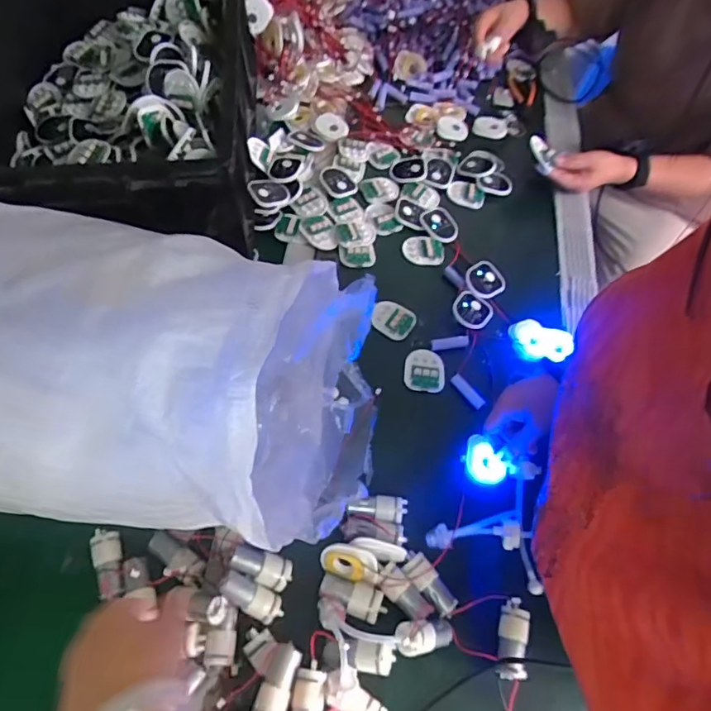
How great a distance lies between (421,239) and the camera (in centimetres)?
76.6

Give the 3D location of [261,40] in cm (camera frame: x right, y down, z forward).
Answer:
(-16.1, -53.9, 88.4)

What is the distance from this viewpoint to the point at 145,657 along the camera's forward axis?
0.299m

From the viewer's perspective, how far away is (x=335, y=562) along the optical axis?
20.39 inches

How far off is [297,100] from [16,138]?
425 mm

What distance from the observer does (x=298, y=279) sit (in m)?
0.456

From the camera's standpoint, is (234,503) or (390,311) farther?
(390,311)

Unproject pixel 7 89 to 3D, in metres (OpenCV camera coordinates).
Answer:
(-0.494, -0.377, 0.731)

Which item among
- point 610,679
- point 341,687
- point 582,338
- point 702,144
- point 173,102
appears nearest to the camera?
point 610,679

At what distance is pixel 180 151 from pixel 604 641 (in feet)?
1.886

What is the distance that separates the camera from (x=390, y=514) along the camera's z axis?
54.5 centimetres

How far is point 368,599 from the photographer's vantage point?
1.641 feet

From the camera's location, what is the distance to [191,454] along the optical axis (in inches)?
15.40

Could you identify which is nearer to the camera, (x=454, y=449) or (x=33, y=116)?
(x=454, y=449)

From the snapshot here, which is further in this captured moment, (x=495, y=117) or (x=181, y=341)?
(x=495, y=117)

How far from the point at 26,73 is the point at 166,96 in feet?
1.432

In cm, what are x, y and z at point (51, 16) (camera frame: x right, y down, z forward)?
(-48.2, -53.8, 81.8)

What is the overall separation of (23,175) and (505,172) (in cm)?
68.3

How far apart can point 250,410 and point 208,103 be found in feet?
1.483

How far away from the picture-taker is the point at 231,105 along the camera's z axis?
66.7 cm

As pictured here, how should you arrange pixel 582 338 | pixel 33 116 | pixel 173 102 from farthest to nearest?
1. pixel 33 116
2. pixel 173 102
3. pixel 582 338

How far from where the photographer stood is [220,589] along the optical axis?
478 mm
